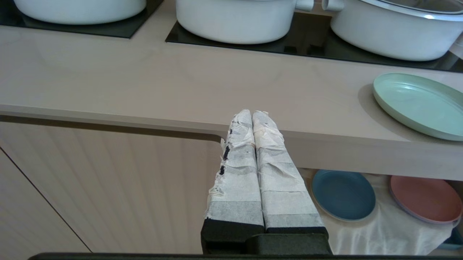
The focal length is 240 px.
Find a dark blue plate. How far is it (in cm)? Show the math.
Pixel: (343, 195)
Endpoints: (312, 193), (375, 198)
Size in pixels = √((375 - 312)² + (198 - 193)²) = 63 px
Actual size ≈ 19.4 cm
Distance from the camera = focal length × actual size / size in pixels = 240 × 19.4 / 63 = 73.9 cm
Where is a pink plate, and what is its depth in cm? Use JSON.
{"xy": [426, 199], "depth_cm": 74.4}
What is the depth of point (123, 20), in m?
0.61
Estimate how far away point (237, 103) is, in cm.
40.7
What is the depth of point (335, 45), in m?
0.63
